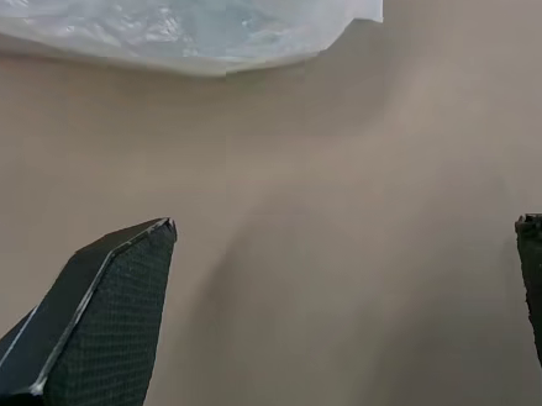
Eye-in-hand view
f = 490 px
### Which is the far one, the surface at 368,317 or the surface at 364,152?
A. the surface at 364,152 B. the surface at 368,317
A

### What depth does the camera see the surface at 343,248 at?
A. 11 cm B. 23 cm C. 46 cm D. 6 cm
A

### Checking: how far is the surface at 420,91 from my camera right now?
A. 23 cm B. 14 cm C. 38 cm
B

